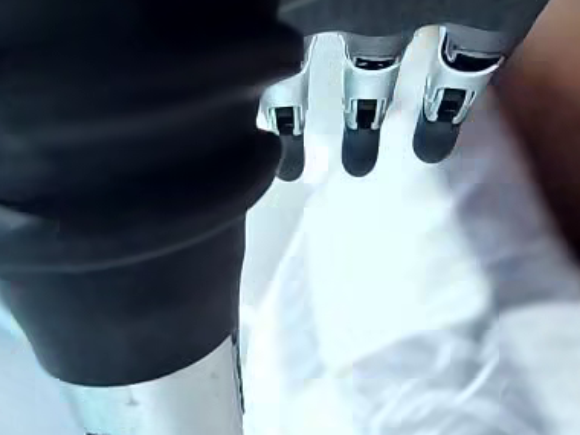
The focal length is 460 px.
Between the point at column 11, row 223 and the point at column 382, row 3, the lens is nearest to the point at column 11, row 223.
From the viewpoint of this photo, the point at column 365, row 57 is 15.3 cm away.
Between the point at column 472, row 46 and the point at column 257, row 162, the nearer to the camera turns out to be the point at column 257, row 162.
